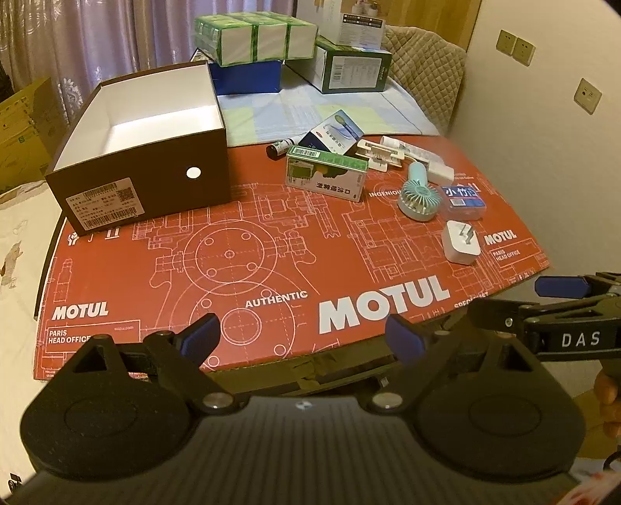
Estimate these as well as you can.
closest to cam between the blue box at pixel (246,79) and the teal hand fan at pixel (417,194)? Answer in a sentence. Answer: Checking the blue box at pixel (246,79) against the teal hand fan at pixel (417,194), the one with less depth is the teal hand fan.
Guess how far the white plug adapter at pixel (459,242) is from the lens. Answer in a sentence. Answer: The z-distance from the camera to the white plug adapter at pixel (459,242) is 14.0 in.
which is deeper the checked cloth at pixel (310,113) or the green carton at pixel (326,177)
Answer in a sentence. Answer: Of the two, the checked cloth at pixel (310,113) and the green carton at pixel (326,177), the farther is the checked cloth.
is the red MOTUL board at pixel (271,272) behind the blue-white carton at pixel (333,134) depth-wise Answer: Nope.
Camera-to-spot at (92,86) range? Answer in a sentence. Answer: The spot at (92,86) sits 46.7 in from the camera.
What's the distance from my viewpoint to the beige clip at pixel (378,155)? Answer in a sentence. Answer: In camera coordinates, the beige clip at pixel (378,155) has a depth of 18.7 in.
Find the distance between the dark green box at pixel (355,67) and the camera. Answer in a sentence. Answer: In camera coordinates, the dark green box at pixel (355,67) has a depth of 25.1 in.
